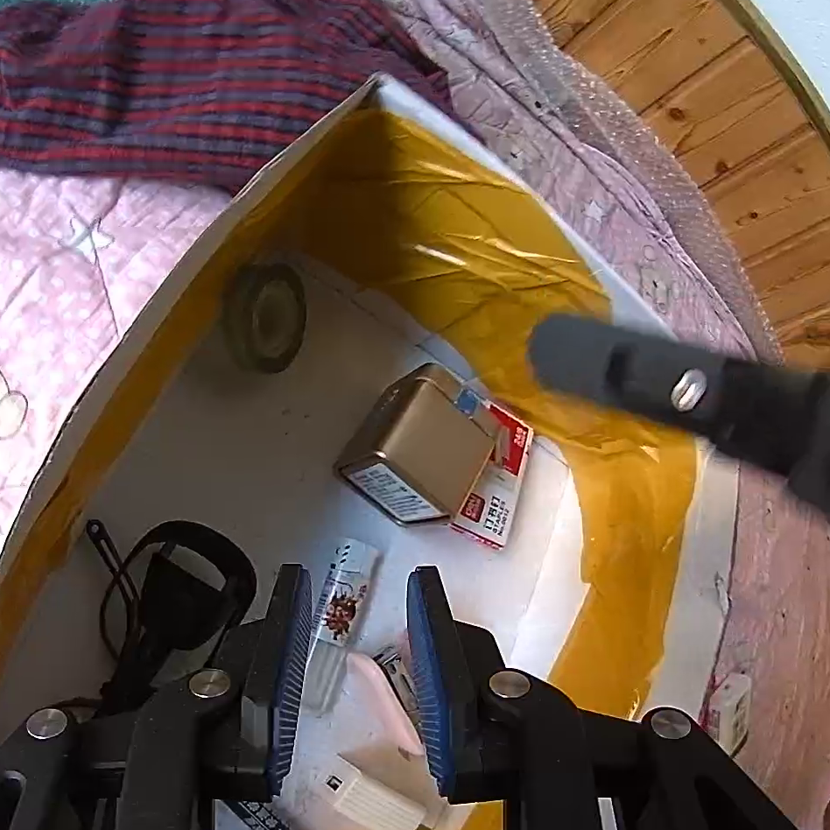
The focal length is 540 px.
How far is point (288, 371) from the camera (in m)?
0.24
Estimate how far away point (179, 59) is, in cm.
20.8
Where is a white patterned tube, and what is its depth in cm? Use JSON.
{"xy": [344, 615], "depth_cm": 22.3}
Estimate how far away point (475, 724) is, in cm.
7.1
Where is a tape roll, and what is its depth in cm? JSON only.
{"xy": [267, 318], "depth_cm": 22.1}
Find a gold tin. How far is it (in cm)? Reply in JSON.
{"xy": [416, 449], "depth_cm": 21.4}
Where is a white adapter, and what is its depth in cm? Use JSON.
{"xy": [379, 804], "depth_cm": 19.0}
